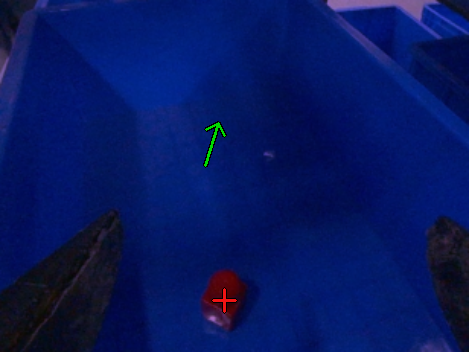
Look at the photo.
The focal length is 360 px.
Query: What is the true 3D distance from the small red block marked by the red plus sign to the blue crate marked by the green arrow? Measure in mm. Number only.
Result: 286
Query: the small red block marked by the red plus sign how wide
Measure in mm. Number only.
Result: 33
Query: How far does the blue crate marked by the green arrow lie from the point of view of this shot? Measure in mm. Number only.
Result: 539
